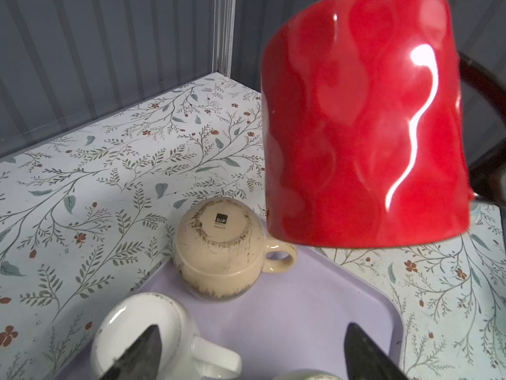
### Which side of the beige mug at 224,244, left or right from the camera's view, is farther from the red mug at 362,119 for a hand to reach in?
left

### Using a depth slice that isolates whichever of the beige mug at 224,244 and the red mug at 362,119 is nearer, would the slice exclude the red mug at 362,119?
no

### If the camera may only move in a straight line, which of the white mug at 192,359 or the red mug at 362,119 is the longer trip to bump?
the white mug

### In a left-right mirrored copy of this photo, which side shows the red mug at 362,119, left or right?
left

